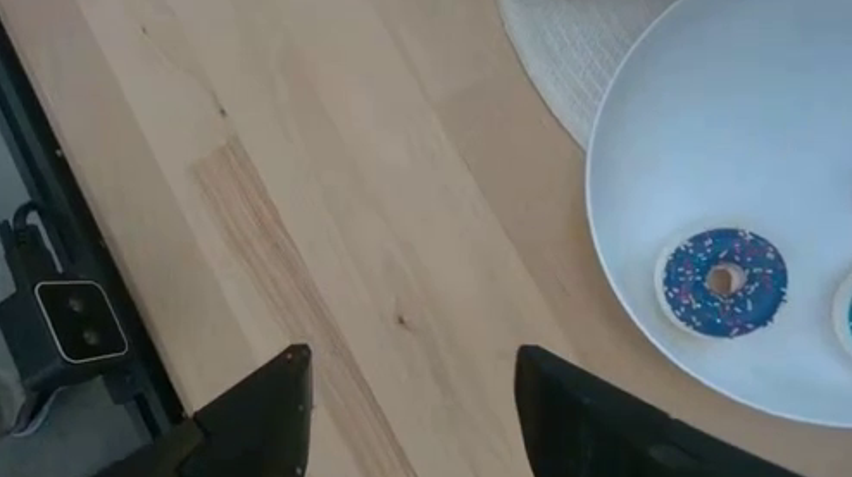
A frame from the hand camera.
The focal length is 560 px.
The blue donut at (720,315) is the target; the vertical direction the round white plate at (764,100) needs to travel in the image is down.
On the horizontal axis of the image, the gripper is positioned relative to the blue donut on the left.
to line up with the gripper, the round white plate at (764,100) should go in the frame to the left.
